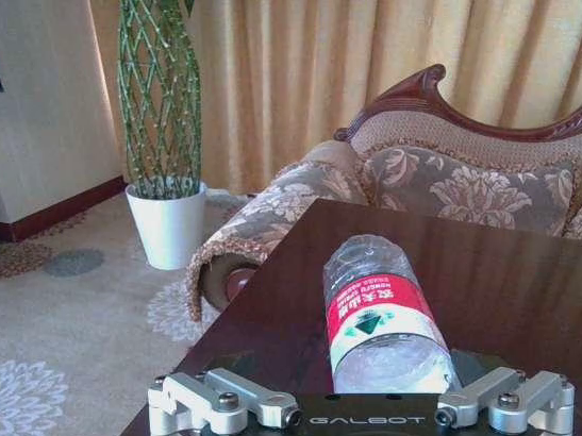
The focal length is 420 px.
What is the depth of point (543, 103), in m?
1.889
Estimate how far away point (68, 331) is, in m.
1.477
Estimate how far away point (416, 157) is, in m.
1.356
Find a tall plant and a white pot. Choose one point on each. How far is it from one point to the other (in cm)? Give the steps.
Tall plant: pixel (159, 82), depth ≈ 165.7 cm
White pot: pixel (168, 223), depth ≈ 175.1 cm
Difference in the image plane ≈ 55.6 cm
Depth difference = 175.1 - 165.7 = 9.4 cm
Distance = sqrt(difference in the image plane^2 + depth difference^2) = sqrt(55.6^2 + 9.4^2) = 56.4 cm
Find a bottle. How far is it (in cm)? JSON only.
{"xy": [369, 263], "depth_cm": 27.6}
